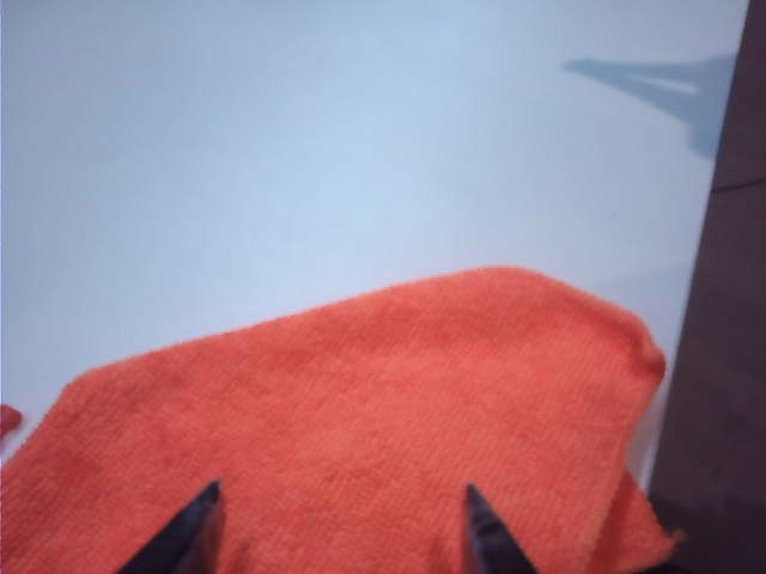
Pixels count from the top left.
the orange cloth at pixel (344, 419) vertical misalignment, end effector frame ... Down by 3.7cm.
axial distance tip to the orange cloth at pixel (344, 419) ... 6.2cm.
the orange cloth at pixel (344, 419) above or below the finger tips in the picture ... Above.
